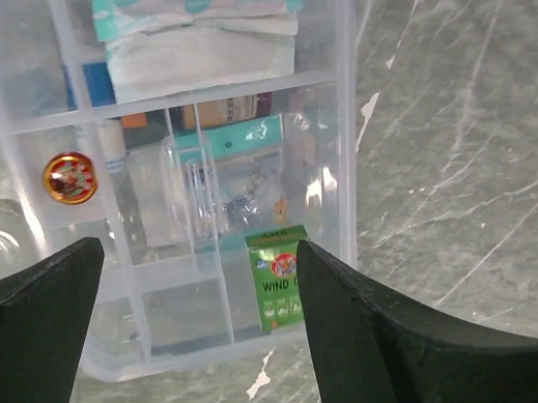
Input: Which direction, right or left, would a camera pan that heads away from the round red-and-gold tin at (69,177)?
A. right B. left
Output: A
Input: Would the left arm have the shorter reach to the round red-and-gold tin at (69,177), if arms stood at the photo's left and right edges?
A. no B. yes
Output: B
